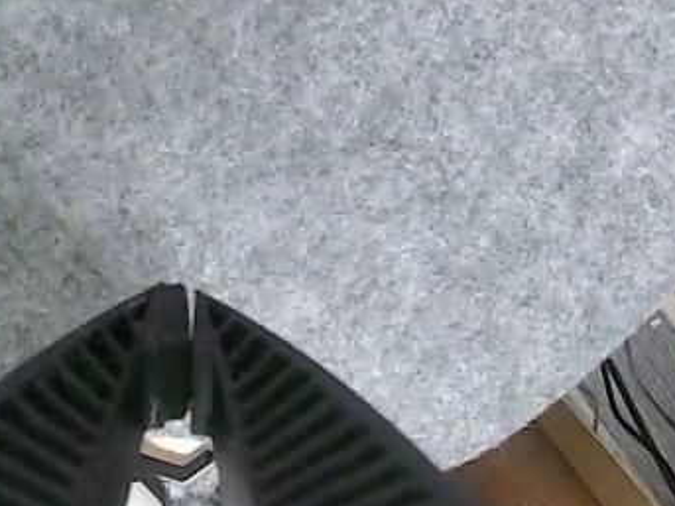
please estimate depth for the surface at x=660, y=195
Give it in mm. A rough figure will do. Don't use digits.
two hundred thirty-five millimetres
Which is the far one, the surface at x=546, y=223 or the surface at x=148, y=321?
the surface at x=546, y=223
How far is the surface at x=603, y=85 from me, looking through this camera? Give it in mm. A rough figure will do. Don't use digits.
two hundred twenty-five millimetres
